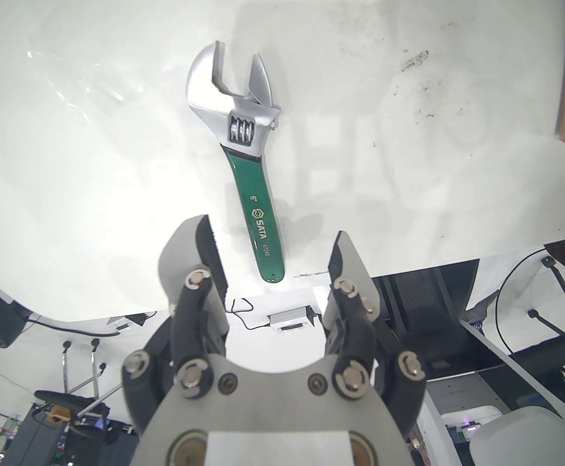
Can you measure the wrench at pixel <246, 164> to the spot at <156, 158>?
Options: 54 millimetres | 115 millimetres
54 millimetres
The spot at <119, 80> is how far from the camera?
Options: 96 millimetres | 52 millimetres
96 millimetres
Roughly how far is the spot at <376, 158> from the spot at <119, 80> in the actual scene?
Options: 74 millimetres | 140 millimetres
140 millimetres
Next, the distance between the spot at <313, 65> and the spot at <185, 190>.
Options: 154 millimetres | 98 millimetres | 62 millimetres | 40 millimetres
98 millimetres
